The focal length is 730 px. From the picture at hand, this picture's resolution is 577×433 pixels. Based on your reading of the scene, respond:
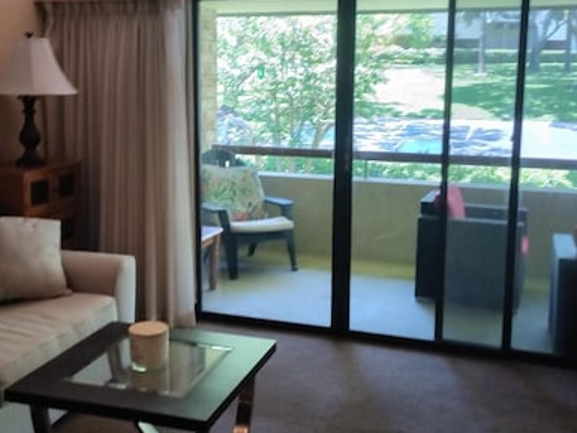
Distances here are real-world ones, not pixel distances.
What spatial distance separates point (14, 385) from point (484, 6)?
114 inches

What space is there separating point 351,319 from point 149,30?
2.07 metres

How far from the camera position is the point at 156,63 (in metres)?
4.19

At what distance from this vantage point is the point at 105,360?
8.46 ft

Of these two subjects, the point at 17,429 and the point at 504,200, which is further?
the point at 504,200

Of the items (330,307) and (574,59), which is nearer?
(574,59)

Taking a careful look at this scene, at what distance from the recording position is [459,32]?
388 cm

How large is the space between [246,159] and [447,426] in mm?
1912

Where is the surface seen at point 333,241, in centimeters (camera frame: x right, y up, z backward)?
(26, -15, -434)

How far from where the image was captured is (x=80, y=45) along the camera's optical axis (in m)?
4.31

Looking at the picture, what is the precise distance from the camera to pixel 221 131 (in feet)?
14.6

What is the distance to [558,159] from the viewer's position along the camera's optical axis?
3873 millimetres

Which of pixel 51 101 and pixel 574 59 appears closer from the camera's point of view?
pixel 574 59

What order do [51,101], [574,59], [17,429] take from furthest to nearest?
[51,101]
[574,59]
[17,429]

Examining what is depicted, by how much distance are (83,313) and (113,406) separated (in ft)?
3.79

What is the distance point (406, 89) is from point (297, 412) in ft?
5.95

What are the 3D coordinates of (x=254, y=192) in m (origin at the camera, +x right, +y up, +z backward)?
(-0.21, 0.15, -4.49)

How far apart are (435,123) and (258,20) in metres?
1.18

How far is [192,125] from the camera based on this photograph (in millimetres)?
4374

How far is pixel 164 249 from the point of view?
438cm

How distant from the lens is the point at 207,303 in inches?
184

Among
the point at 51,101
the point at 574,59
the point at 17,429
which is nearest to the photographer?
the point at 17,429

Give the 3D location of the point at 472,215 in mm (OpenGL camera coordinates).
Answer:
(1001, 11, -4076)
